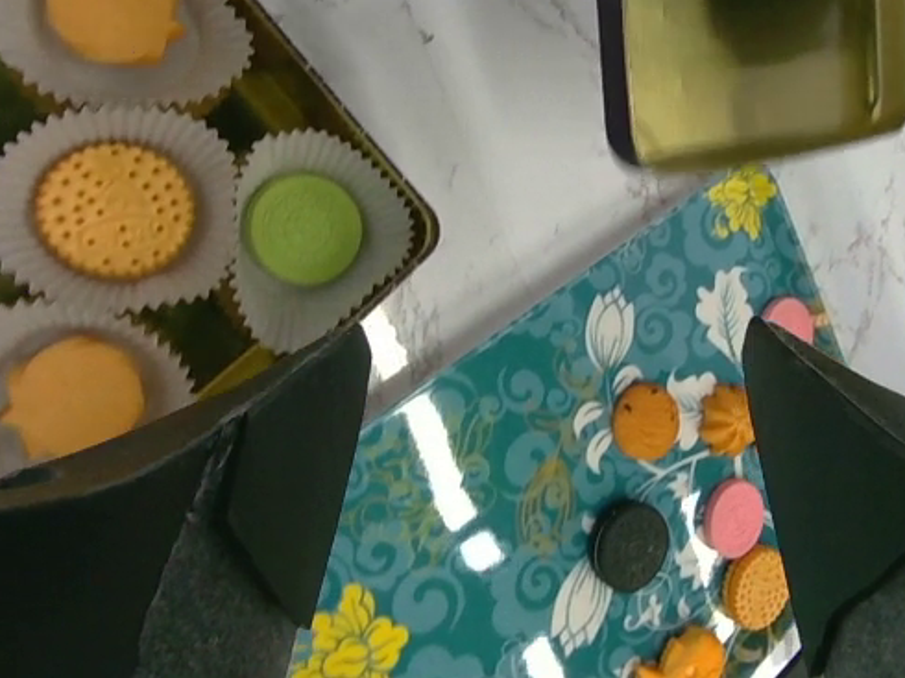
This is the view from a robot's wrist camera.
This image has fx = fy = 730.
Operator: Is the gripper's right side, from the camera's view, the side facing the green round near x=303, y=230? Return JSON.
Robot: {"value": "no"}
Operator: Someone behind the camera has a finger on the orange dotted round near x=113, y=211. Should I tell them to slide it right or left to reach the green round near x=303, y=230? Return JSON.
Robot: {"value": "right"}
